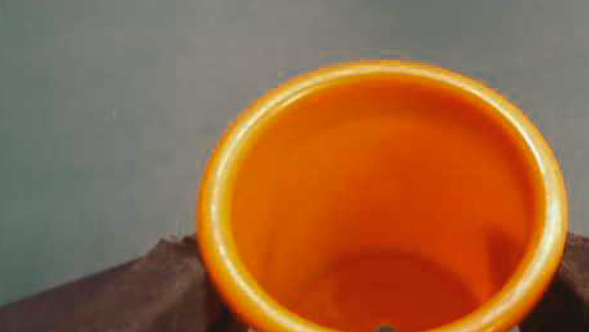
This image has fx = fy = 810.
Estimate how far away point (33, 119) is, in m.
0.316
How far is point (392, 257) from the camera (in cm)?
16.5
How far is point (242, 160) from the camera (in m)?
0.129
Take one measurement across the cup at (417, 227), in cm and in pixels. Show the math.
Physical size ≈ 5.4 cm
Opposite edges: (255, 329), (548, 146)
Size in the image = √((548 - 255)² + (329 - 146)²) = 345 px
